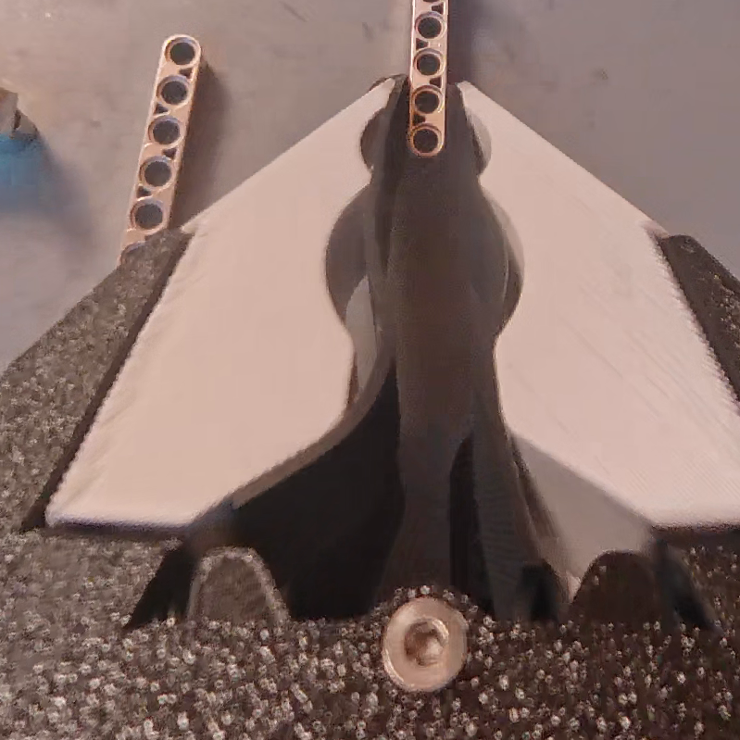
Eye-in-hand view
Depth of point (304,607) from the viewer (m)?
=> 0.148
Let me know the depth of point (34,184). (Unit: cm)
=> 14.2
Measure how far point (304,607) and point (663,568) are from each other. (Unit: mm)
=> 91
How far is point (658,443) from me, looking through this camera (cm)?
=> 7.3
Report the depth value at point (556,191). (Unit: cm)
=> 9.9
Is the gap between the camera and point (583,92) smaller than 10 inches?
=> Yes.
